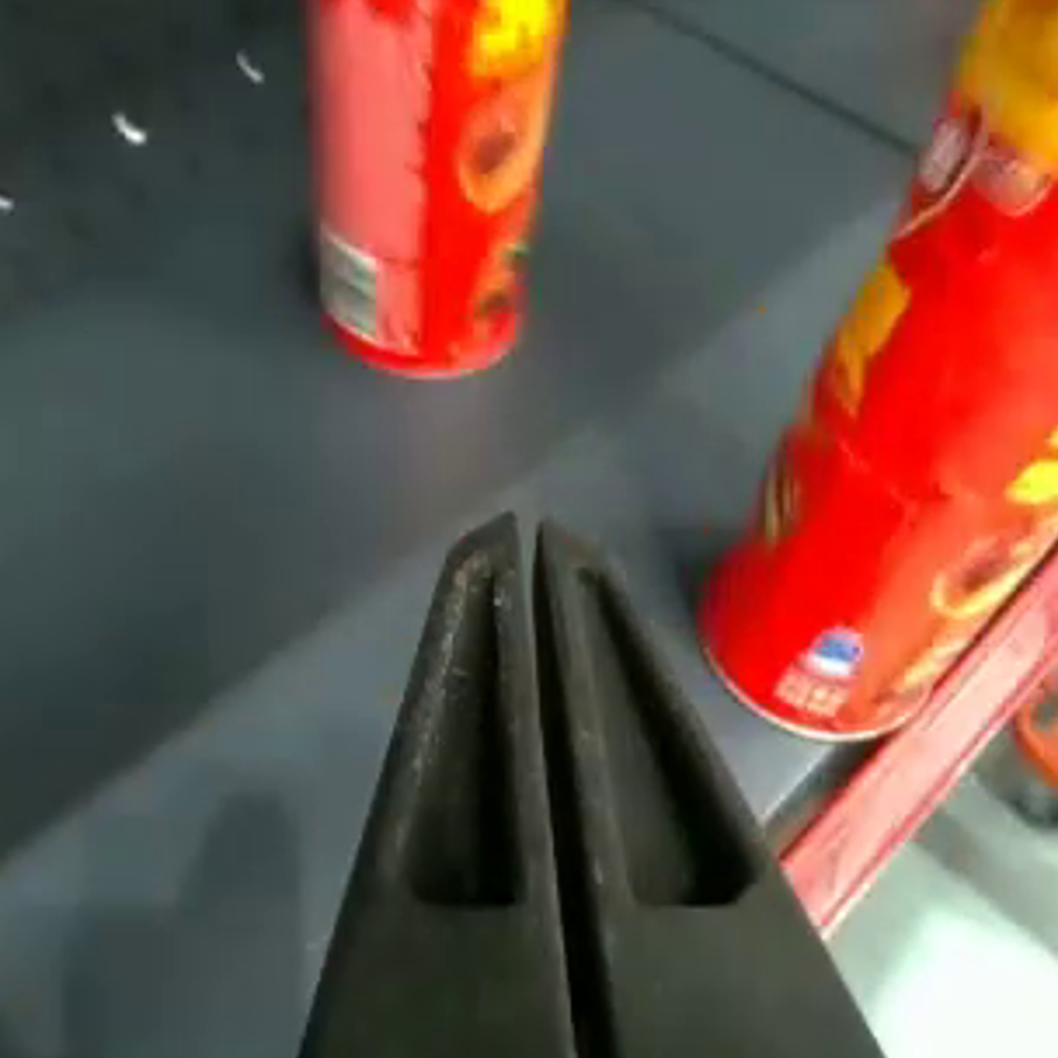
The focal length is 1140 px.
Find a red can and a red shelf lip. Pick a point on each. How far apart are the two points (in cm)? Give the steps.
Red can: at (426, 46), depth: about 26.4 cm
Red shelf lip: at (885, 802), depth: about 30.4 cm
Gap across the image: about 22.1 cm
Depth gap = 30.4 - 26.4 = 4.0 cm
Straight-line distance = sqrt(gap across the image^2 + depth gap^2) = sqrt(22.1^2 + 4.0^2) = 22.5 cm
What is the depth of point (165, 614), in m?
0.311
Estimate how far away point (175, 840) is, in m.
0.276
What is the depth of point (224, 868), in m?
0.273
